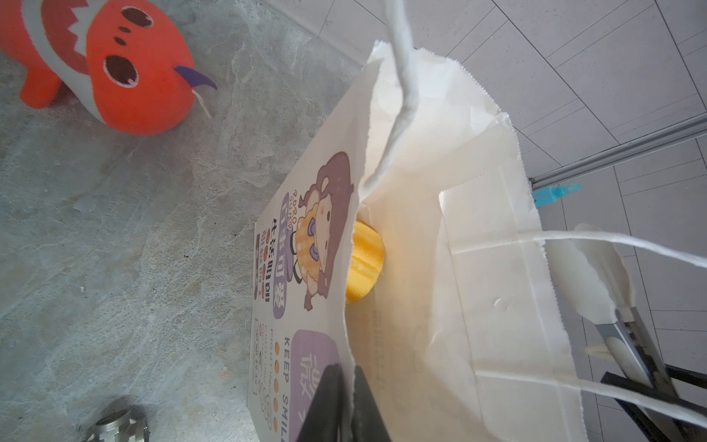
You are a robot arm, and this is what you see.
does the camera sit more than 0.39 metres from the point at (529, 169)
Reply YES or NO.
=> YES.
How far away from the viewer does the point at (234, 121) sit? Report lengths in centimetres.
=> Close to 34.9 centimetres.
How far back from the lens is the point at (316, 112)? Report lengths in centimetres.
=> Depth: 42.5 centimetres.
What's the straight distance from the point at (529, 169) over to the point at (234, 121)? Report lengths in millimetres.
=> Roughly 859 millimetres in a straight line.
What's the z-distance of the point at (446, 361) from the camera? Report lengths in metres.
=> Estimated at 0.205 metres.
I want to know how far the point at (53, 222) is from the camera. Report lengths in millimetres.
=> It's about 238 millimetres away.
